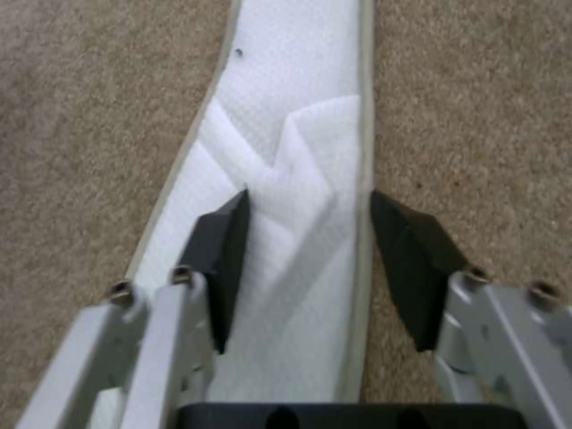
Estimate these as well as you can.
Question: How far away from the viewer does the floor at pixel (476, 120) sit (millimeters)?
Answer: 132 mm

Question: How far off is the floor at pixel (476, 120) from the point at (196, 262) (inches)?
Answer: 5.2 in

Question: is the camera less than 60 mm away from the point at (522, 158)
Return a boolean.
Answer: false

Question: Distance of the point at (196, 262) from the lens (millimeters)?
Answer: 84 mm

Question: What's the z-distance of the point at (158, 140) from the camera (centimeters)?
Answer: 17.2 cm

